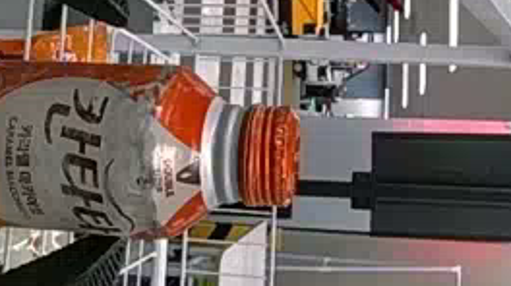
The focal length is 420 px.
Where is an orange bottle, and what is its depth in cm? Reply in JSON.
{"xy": [103, 149], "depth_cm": 13.4}
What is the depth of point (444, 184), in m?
1.29
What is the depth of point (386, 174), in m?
1.32
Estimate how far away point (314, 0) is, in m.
5.43
